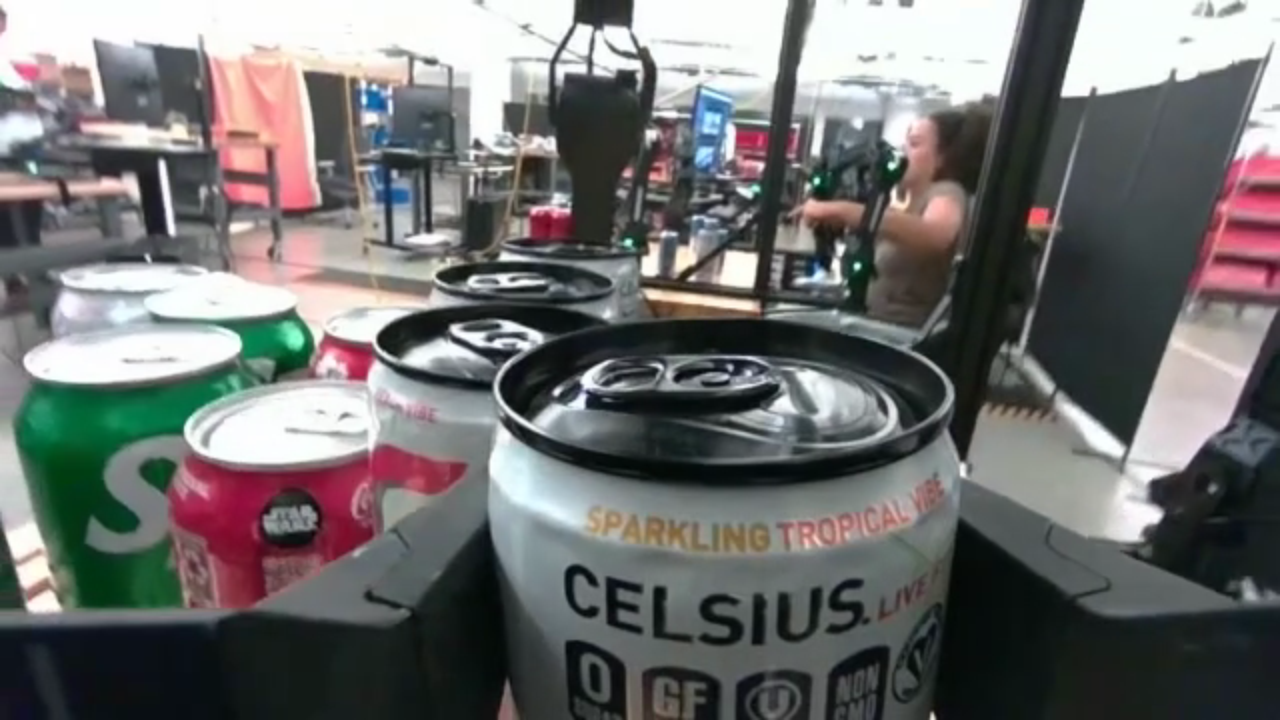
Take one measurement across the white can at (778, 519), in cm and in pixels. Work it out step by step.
Real span ~ 5.3 cm
Edge pixels: (491, 519), (957, 519)
Span in the image = 957 - 491 = 466 px
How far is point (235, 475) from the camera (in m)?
0.148
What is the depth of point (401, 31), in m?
5.420
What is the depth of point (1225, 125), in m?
2.478
